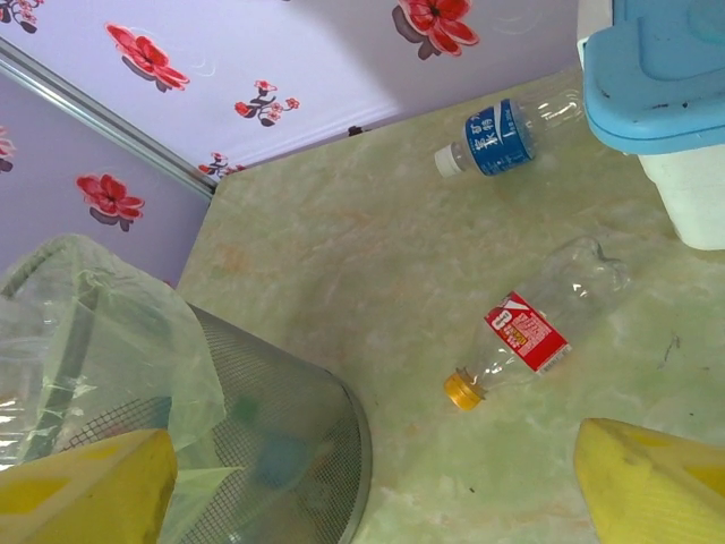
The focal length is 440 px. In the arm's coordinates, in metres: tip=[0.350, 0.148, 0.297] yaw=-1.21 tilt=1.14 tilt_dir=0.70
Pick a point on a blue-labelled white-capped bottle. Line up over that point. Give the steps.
Blue-labelled white-capped bottle: pixel (499, 136)
Going straight down, the gripper lands at: (631, 524)
Error right in the picture: about -0.001 m
Error up in the picture: about 0.311 m
Picture right, in the arm's axes = (cos(yaw), sin(yaw)) = (cos(-1.21), sin(-1.21)) = (0.353, -0.936)
Picture up, in the arm's axes = (-sin(yaw), cos(yaw)) = (0.936, 0.353)
Move = error right * picture right + error up * picture up = -0.001 * (0.353, -0.936) + 0.311 * (0.936, 0.353) = (0.291, 0.111) m
New position = tip + move = (0.350, 0.148) + (0.291, 0.111) = (0.641, 0.259) m
Length of the move = sqrt(0.291^2 + 0.111^2) = 0.311 m
Already lined up (within 0.02 m)? 0.311 >= 0.02, so no
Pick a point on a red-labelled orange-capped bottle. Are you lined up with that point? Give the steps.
Red-labelled orange-capped bottle: pixel (537, 329)
Going straight down, the gripper lands at: (631, 524)
Error right in the picture: about -0.013 m
Error up in the picture: about 0.119 m
Picture right, in the arm's axes = (cos(yaw), sin(yaw)) = (cos(-1.21), sin(-1.21)) = (0.353, -0.936)
Picture up, in the arm's axes = (-sin(yaw), cos(yaw)) = (0.936, 0.353)
Move = error right * picture right + error up * picture up = -0.013 * (0.353, -0.936) + 0.119 * (0.936, 0.353) = (0.107, 0.054) m
New position = tip + move = (0.350, 0.148) + (0.107, 0.054) = (0.457, 0.202) m
Length of the move = sqrt(0.107^2 + 0.054^2) = 0.120 m
Lined up (within 0.02 m)? 0.120 >= 0.02, so no
